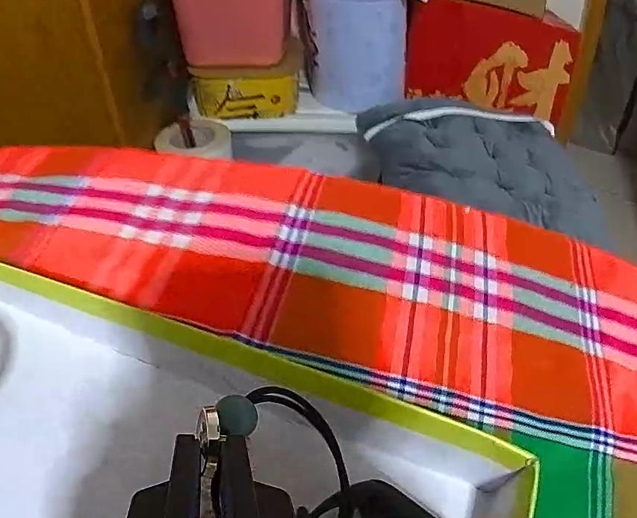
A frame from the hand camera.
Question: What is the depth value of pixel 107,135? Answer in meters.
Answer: 0.615

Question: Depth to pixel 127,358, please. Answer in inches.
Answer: 6.9

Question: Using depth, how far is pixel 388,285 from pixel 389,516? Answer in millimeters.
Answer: 112

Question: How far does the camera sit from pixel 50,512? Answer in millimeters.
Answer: 127

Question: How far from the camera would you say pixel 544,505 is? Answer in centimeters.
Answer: 14.9

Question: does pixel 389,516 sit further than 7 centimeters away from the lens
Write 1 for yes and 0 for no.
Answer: 1

